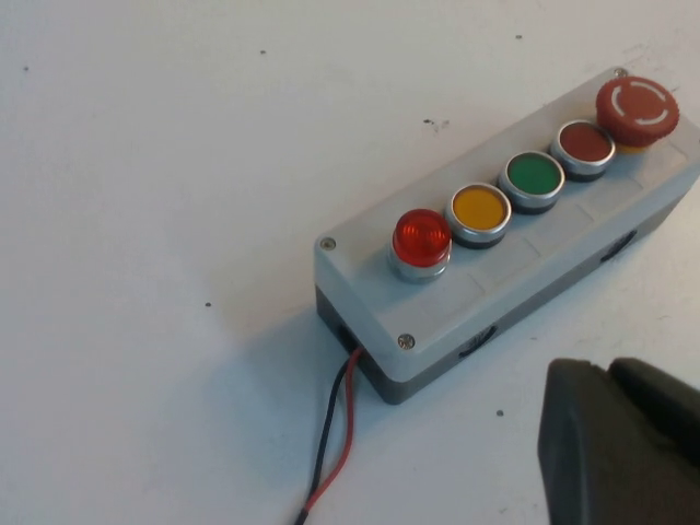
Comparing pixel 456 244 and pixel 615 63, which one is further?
pixel 615 63

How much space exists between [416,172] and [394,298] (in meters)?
0.156

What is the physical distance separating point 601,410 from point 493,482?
0.246 metres

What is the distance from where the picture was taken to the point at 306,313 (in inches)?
14.74

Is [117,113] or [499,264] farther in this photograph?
[117,113]

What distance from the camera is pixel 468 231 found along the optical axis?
285 millimetres

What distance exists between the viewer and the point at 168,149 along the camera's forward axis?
1.444 ft

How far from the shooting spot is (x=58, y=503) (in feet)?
1.080

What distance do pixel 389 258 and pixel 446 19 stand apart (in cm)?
27.6

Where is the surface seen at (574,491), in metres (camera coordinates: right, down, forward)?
(0.024, 0.024, 0.071)

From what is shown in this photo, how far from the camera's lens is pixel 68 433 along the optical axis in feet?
1.137

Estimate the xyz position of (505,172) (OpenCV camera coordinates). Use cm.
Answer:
(6.9, -4.4, 29.9)

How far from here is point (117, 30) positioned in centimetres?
49.9

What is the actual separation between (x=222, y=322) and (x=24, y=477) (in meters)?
0.124

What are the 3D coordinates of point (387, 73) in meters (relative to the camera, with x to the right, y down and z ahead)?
(0.024, -0.137, 0.466)

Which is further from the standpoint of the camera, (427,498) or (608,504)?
(427,498)

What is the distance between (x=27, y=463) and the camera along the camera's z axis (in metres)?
0.340

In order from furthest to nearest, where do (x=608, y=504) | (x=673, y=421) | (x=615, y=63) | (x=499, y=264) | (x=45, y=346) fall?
(x=615, y=63), (x=45, y=346), (x=499, y=264), (x=673, y=421), (x=608, y=504)

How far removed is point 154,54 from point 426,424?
1.085 ft

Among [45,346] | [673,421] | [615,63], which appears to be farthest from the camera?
[615,63]

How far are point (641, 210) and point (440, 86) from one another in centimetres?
18.4

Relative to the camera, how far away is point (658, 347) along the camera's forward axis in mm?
352

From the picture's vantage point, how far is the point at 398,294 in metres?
0.284
